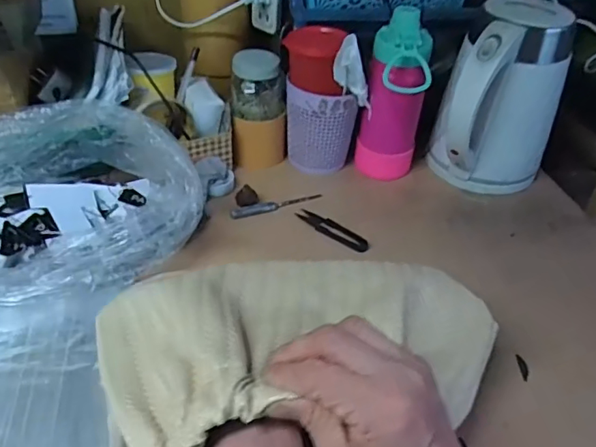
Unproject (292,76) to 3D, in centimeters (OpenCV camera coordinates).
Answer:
(-0.7, -17.8, 63.9)

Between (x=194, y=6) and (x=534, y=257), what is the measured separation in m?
0.537

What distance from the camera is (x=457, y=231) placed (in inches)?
25.49

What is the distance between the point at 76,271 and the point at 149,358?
0.153 metres

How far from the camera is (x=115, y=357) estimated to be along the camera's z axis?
40.3 centimetres

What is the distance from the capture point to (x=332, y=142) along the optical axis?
68.8 cm

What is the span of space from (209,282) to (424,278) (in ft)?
0.585

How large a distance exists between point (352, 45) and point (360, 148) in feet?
0.514

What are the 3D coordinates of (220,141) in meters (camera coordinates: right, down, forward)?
(-0.099, -0.105, 0.676)

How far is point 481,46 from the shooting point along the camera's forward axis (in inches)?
22.59

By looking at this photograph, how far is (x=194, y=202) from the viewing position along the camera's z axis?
53.8cm

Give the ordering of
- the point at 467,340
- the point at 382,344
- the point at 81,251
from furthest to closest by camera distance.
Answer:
the point at 81,251
the point at 467,340
the point at 382,344

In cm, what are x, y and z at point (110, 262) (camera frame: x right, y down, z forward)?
(-18.2, 3.8, 51.3)

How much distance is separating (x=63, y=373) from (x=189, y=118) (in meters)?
0.353

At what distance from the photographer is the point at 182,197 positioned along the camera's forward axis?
524 mm

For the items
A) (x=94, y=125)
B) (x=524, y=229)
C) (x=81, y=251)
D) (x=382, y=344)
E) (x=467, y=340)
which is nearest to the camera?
(x=382, y=344)

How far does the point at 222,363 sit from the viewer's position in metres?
0.311

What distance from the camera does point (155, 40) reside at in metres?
0.794

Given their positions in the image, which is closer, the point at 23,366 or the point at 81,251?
the point at 23,366

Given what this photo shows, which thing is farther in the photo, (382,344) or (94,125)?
(94,125)

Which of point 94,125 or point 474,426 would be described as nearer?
point 474,426

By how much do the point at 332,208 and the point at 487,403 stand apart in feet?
0.967

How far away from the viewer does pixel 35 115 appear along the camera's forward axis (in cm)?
52.0
